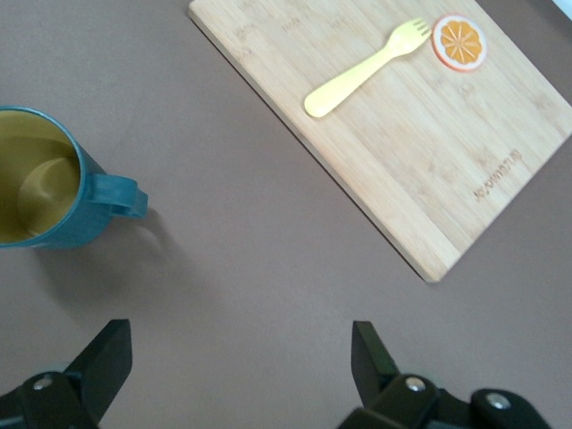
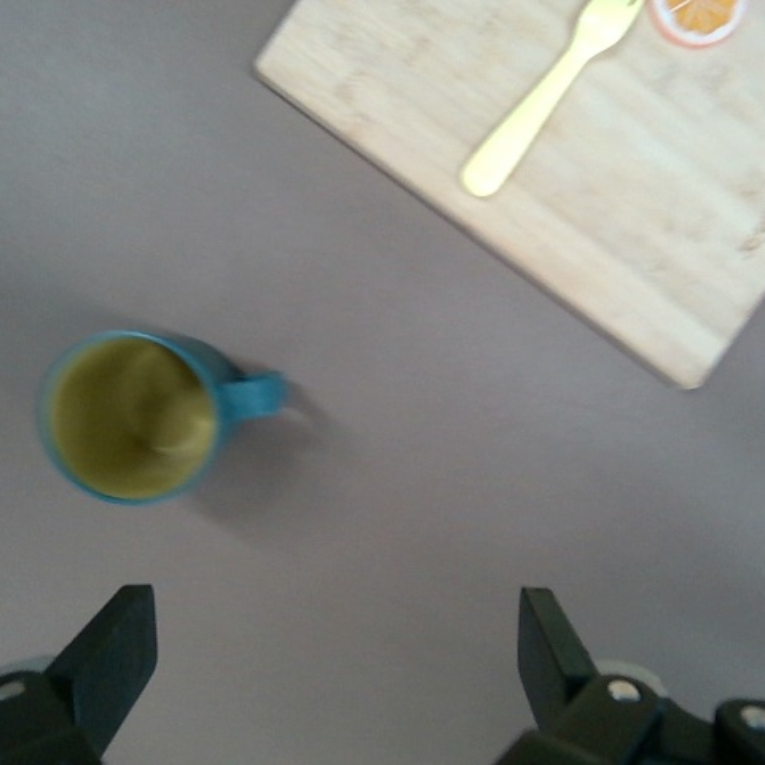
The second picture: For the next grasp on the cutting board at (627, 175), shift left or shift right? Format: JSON {"estimate": "right"}
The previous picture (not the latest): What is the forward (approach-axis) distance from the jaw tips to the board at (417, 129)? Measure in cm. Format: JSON {"estimate_cm": 19.2}
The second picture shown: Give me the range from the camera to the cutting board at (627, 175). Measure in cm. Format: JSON {"estimate_cm": 36.8}
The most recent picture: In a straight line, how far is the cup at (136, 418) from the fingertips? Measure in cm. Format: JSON {"estimate_cm": 25.7}
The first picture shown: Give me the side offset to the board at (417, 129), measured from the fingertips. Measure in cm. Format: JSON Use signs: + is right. {"right_cm": 15.1}
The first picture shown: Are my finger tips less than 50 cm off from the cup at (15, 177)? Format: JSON {"estimate": true}
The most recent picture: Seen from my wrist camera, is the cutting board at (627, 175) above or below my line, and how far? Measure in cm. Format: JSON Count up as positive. {"up_cm": 17.1}
